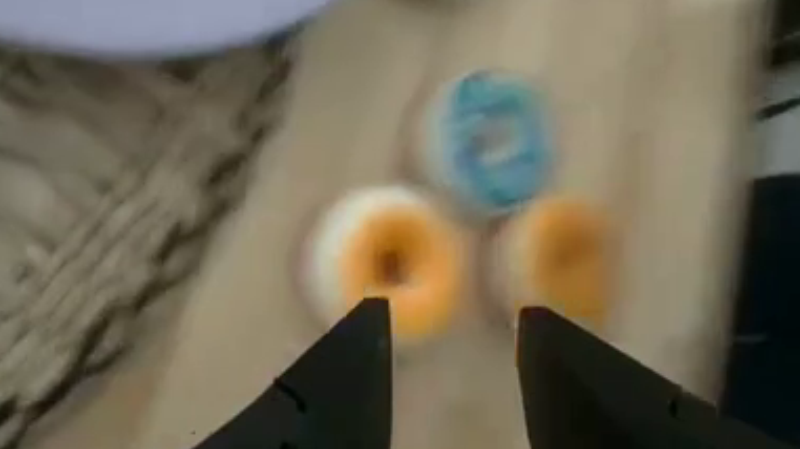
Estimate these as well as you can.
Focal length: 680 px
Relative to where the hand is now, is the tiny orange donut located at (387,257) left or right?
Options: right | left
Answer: left
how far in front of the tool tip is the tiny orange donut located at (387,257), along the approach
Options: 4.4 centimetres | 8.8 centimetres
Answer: 8.8 centimetres
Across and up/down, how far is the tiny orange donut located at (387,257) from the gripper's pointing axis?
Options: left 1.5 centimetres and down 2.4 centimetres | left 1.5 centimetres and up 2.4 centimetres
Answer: left 1.5 centimetres and down 2.4 centimetres
